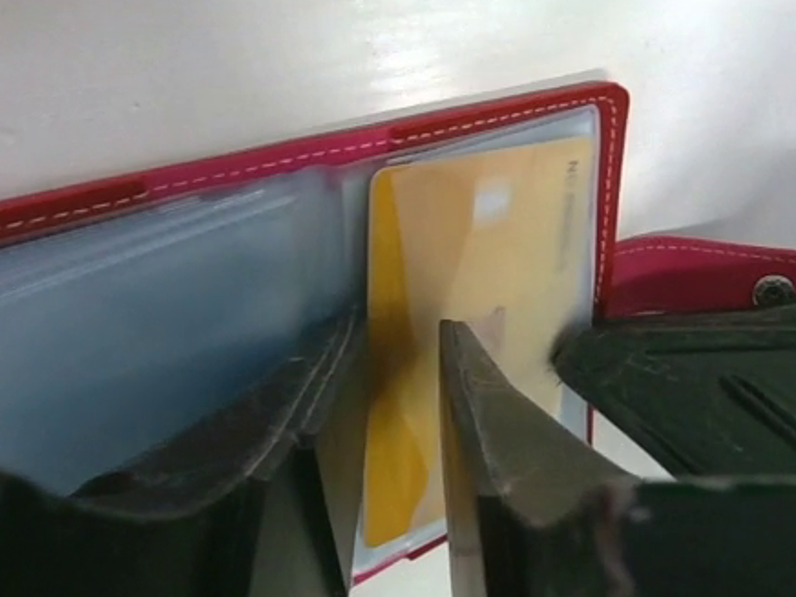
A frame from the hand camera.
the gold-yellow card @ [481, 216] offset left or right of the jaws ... Right 0.015 m
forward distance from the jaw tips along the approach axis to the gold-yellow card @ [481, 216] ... 0.022 m
